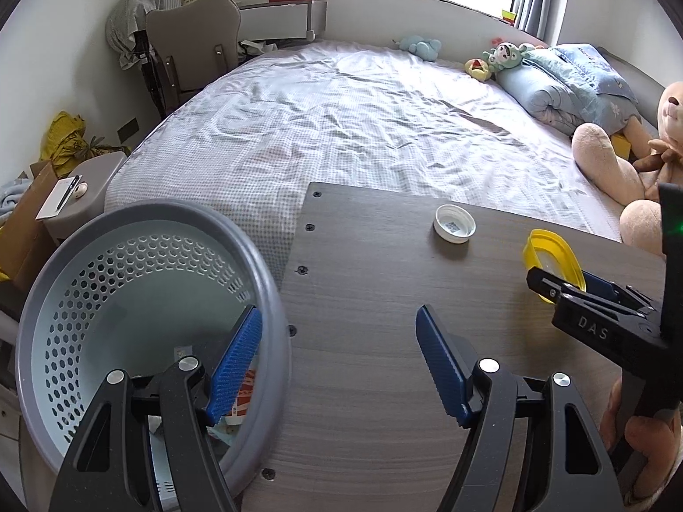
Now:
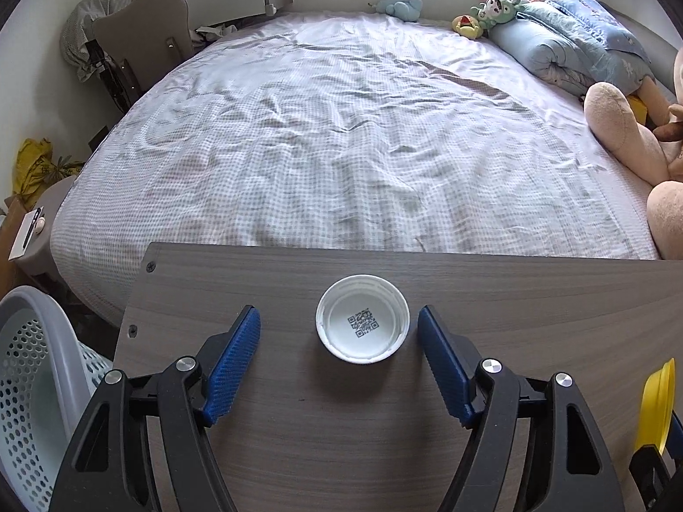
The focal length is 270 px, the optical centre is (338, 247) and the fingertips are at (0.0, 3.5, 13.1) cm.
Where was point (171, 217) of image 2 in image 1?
[266, 187]
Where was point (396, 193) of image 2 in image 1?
[436, 191]
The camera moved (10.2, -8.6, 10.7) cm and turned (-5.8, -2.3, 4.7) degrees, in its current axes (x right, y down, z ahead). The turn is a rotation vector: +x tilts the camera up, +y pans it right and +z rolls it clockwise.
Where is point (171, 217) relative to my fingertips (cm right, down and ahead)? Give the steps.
In image 1: (266, 187)
Lens distortion: too large to triangulate
Depth ≈ 28.4 cm
Right of the camera ≈ -20.5 cm
Down from the camera ≈ -3.8 cm
From the fingertips = (right, down, depth) - fingertips = (-20.5, -3.8, 28.4) - (0.0, 3.5, 13.1) = (-20.5, -7.3, 15.3) cm
If I closed now, would that point be between the fingertips? no
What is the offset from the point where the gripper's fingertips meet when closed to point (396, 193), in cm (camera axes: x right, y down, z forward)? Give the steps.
In image 1: (436, 191)
Lens distortion: too large to triangulate
Depth ≈ 29.0 cm
Right of the camera ≈ 6.4 cm
Down from the camera ≈ -6.0 cm
From the fingertips = (right, down, depth) - fingertips = (6.4, -6.0, 29.0) - (0.0, 3.5, 13.1) = (6.4, -9.5, 15.9) cm
If I closed now, would that point be between the fingertips? no
